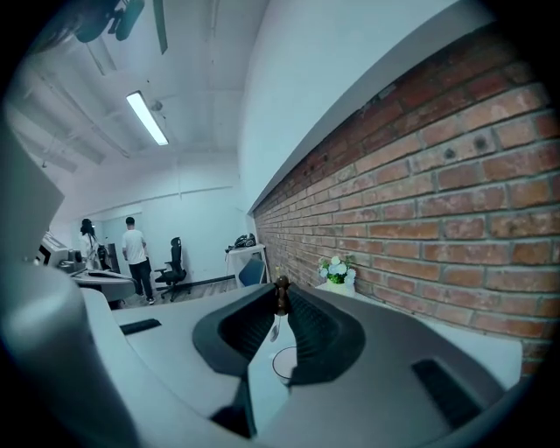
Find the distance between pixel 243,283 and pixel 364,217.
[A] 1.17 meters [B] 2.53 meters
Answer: [A] 1.17 meters
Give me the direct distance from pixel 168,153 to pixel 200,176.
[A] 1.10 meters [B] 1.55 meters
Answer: [A] 1.10 meters
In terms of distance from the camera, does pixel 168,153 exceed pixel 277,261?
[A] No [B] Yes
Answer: [B] Yes
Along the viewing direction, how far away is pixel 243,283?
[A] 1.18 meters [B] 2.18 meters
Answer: [A] 1.18 meters
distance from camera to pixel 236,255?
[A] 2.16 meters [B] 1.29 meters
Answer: [A] 2.16 meters
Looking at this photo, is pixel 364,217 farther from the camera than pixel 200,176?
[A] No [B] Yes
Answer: [A] No
